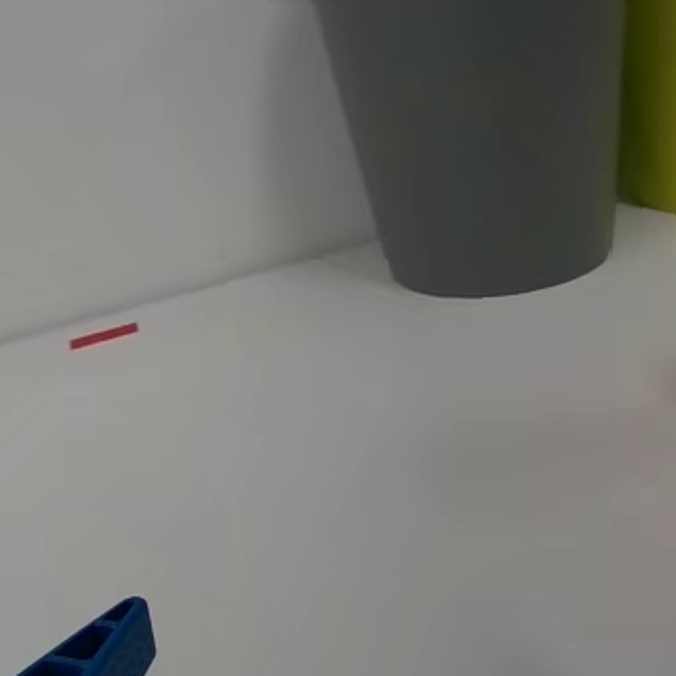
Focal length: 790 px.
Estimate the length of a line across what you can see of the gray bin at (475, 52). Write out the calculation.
Real size ~ 16.6 cm
Opposite edges: (343, 106), (621, 50)
Size in the image = sqrt((621 - 343)**2 + (106 - 50)**2) = 284 px
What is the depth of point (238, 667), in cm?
25.0
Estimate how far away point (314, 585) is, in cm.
28.0
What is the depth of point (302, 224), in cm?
59.2
